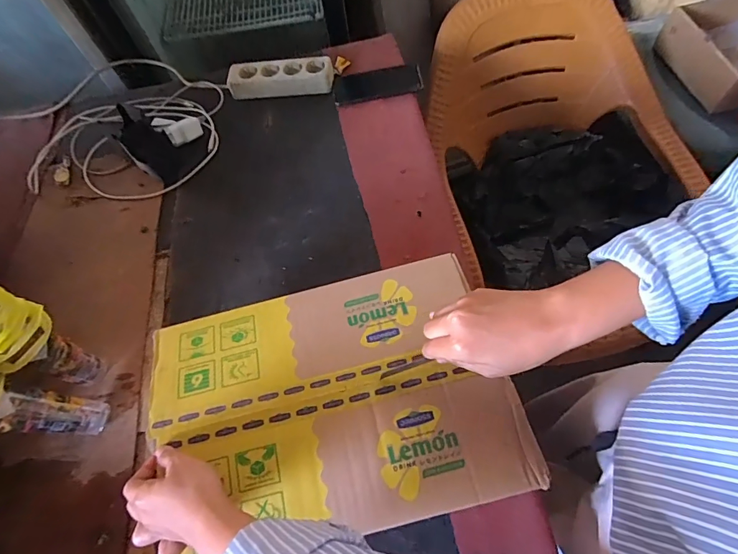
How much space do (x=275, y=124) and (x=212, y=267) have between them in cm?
30.7

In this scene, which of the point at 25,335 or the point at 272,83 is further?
the point at 272,83

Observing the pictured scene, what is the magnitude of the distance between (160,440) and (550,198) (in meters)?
0.96

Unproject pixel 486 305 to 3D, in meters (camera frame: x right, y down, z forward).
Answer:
(0.091, 0.022, 0.323)

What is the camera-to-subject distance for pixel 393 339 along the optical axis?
422 mm

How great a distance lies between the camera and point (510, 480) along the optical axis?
35.8 cm

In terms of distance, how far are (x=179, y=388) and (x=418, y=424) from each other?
9.32 inches

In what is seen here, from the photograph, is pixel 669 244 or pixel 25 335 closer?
pixel 669 244

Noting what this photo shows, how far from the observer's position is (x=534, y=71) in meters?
0.99

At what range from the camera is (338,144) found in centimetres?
75.0

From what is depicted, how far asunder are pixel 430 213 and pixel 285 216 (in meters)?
0.23

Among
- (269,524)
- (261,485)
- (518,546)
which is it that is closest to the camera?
(269,524)

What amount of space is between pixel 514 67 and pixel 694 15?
0.51 metres

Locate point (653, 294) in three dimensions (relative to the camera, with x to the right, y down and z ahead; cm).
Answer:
(19.6, 1.2, 28.9)

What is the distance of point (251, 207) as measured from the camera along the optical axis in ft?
2.31

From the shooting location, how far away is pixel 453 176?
1.01 metres

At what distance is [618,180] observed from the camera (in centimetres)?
98.8

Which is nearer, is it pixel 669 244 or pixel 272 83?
pixel 669 244

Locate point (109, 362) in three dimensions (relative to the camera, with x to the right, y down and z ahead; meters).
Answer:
(-0.362, 0.119, 0.585)

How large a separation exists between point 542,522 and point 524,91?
0.92m

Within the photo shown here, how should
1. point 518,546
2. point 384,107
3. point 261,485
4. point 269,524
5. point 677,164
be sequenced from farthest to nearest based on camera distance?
point 677,164 > point 384,107 > point 518,546 > point 261,485 > point 269,524

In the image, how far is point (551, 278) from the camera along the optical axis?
36.65 inches

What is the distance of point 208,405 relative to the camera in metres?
0.40
